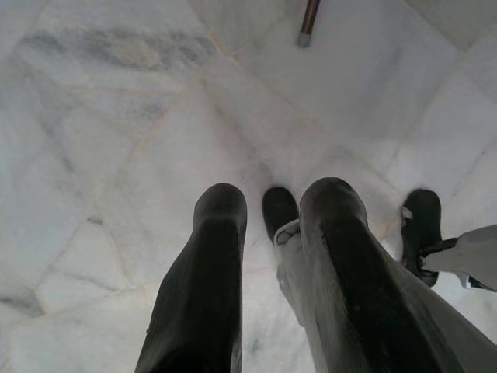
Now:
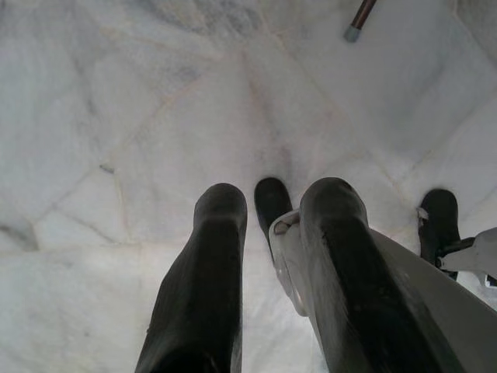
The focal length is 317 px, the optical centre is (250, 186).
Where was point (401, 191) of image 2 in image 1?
[387, 180]
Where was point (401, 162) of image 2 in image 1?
[380, 152]
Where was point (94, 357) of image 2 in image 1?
out of view
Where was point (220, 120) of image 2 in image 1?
[195, 149]
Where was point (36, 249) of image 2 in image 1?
[42, 313]
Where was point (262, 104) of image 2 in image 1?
[232, 125]
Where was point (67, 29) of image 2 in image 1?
[29, 93]
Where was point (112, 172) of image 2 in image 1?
[101, 223]
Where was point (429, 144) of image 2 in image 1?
[404, 129]
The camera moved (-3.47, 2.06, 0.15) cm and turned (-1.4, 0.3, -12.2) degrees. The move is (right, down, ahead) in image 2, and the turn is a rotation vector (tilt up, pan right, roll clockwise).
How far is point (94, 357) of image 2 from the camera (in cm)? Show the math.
Match in image 1: out of view, so can't triangulate
Depth ~ 66.6 cm
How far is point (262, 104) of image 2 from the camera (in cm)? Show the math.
Match in image 1: (232, 125)
Lens distortion: small
With the camera's turn undone = (232, 125) rotated by (1.4, -0.3, 12.2) degrees = (244, 114)
Shift in x = 244 - 262 = -18 px
Pixels from centre = 244 - 250 = -6 px
Depth = (focal length * move right - pixels from centre * move ahead) / shift = (317 * (-3.47) - (-6) * 0.15) / (-18) = (-1099.99 - (-0.9)) / (-18) = -1099.09 / (-18) = 61.1 cm
